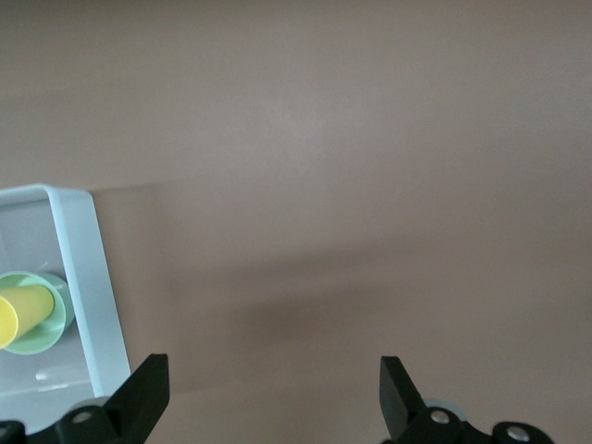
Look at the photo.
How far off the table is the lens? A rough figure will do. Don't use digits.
five hundred forty millimetres

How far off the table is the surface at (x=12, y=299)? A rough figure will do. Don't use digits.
ninety-four millimetres

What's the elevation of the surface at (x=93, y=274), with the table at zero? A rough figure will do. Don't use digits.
thirty-eight millimetres

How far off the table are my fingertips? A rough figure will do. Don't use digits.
three hundred eighty-six millimetres

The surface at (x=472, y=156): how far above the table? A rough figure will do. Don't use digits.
zero millimetres

